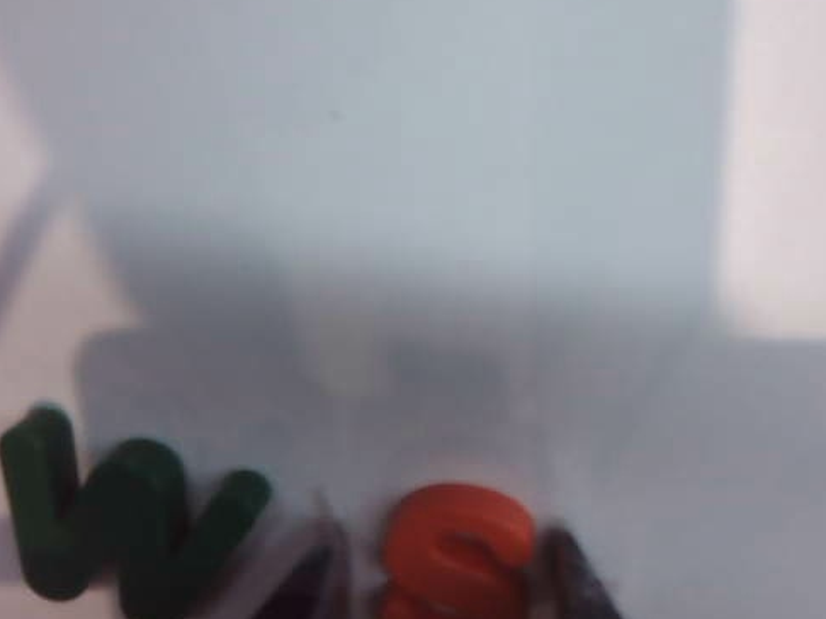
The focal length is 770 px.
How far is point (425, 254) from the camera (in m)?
0.09
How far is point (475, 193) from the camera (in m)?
0.09
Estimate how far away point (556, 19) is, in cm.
8.2
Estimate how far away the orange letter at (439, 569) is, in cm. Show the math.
Real size ≈ 1.7 cm
Edges: (387, 566), (523, 574)
Size in the image = sqrt((523 - 387)^2 + (574 - 566)^2) = 136 px
Depth = focal length * real size / size in the image = 770 * 1.7 / 136 = 9.6 cm
